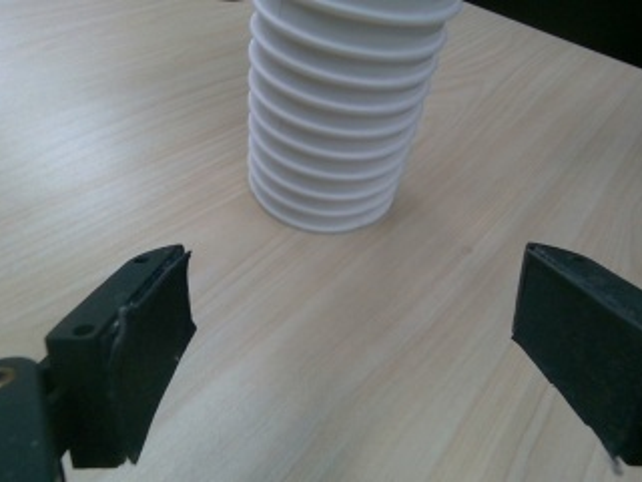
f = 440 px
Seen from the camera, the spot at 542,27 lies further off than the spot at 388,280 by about 32.0 centimeters.
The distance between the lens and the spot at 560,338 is 8.1 centimeters.
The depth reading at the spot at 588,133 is 35.5 centimeters.
